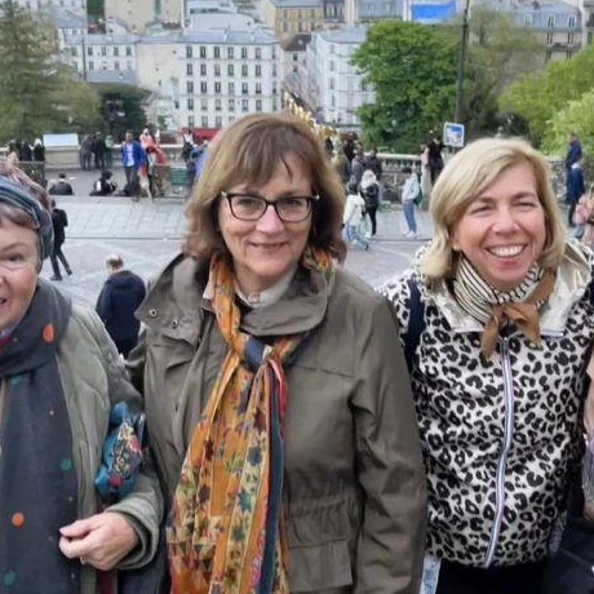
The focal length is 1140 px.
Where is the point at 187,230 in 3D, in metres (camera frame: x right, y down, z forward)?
(-0.24, -0.15, 2.51)

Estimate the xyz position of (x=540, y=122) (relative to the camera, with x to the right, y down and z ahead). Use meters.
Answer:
(8.32, -5.98, 38.75)

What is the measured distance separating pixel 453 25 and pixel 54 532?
53436 mm

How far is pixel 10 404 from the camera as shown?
7.45 ft

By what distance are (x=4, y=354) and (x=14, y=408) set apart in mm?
109

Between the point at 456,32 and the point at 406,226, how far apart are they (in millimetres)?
38250

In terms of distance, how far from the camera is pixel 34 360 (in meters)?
2.29

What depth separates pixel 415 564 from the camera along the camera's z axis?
7.97ft

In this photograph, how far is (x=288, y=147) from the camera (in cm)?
235

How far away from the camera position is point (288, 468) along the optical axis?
2369mm

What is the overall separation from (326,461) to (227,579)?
32 cm

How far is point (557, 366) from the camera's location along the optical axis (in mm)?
2492

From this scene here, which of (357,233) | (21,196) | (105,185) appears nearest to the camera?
(21,196)

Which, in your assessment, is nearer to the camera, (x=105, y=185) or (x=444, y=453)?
(x=444, y=453)

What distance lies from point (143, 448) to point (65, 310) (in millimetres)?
345

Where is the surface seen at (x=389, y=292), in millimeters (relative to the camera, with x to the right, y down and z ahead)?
(212, -10, 2608)

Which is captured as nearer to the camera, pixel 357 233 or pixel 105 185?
pixel 357 233

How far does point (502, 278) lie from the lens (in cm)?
249

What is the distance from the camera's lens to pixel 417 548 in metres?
2.43

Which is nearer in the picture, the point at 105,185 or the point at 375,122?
the point at 105,185

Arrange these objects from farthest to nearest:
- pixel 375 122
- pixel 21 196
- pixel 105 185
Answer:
pixel 375 122 → pixel 105 185 → pixel 21 196

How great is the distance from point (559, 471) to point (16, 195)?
132 cm

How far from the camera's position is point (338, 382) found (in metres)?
2.36
